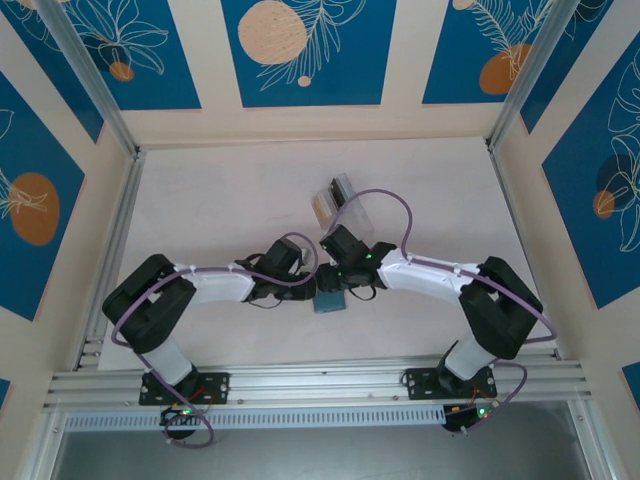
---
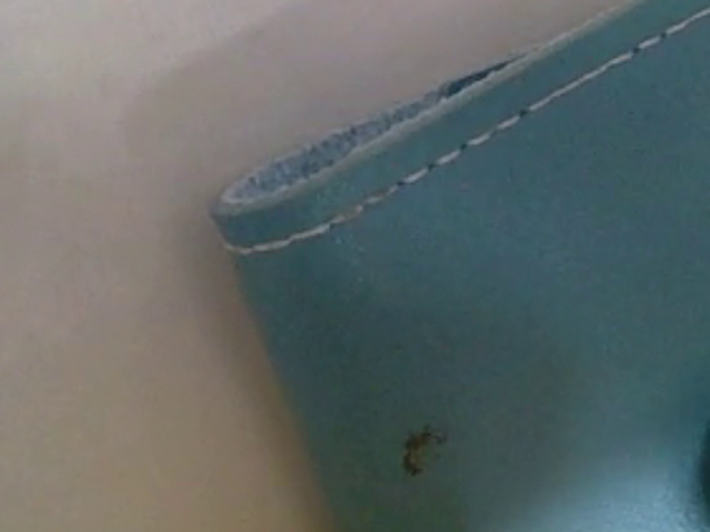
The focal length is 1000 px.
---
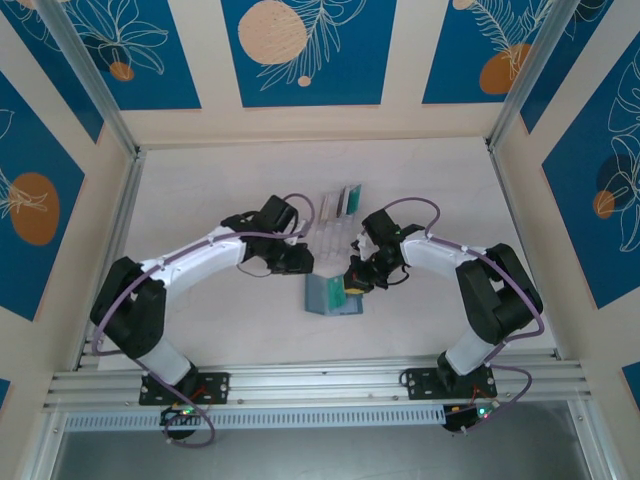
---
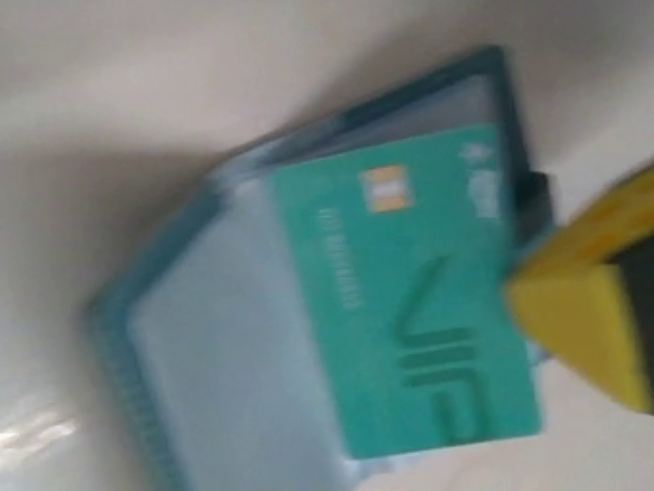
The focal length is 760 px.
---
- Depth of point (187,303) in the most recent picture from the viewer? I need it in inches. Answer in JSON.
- {"answer_in": 5.9}
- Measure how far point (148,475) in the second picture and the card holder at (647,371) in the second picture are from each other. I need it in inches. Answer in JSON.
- {"answer_in": 1.7}
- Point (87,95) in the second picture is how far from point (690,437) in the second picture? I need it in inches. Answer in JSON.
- {"answer_in": 2.4}
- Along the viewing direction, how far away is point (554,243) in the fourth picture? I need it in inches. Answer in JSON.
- {"answer_in": 7.2}
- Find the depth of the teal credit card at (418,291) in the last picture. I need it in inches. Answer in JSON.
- {"answer_in": 7.4}
